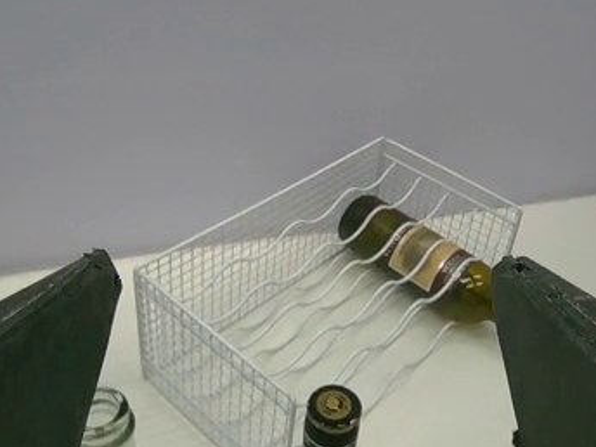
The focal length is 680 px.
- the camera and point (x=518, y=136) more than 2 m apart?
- no
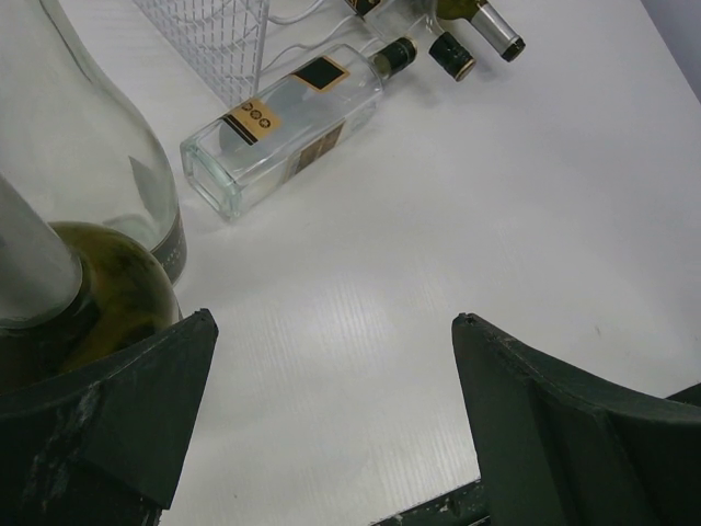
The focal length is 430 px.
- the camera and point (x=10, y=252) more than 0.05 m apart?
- yes
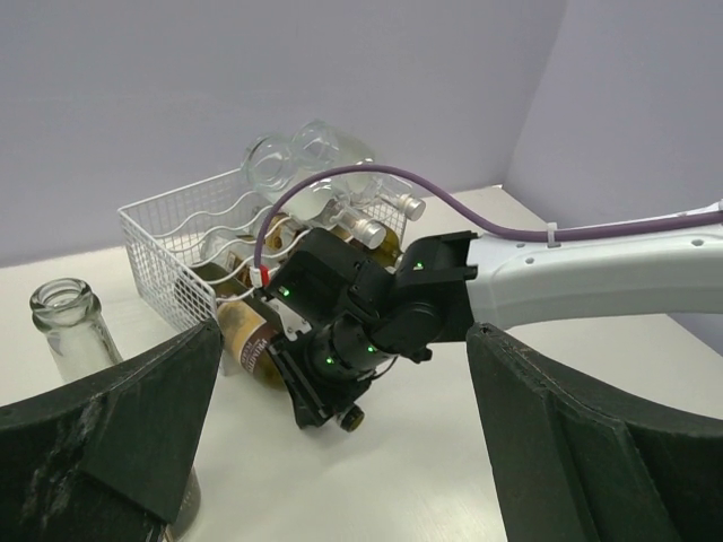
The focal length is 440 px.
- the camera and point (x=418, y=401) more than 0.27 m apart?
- yes
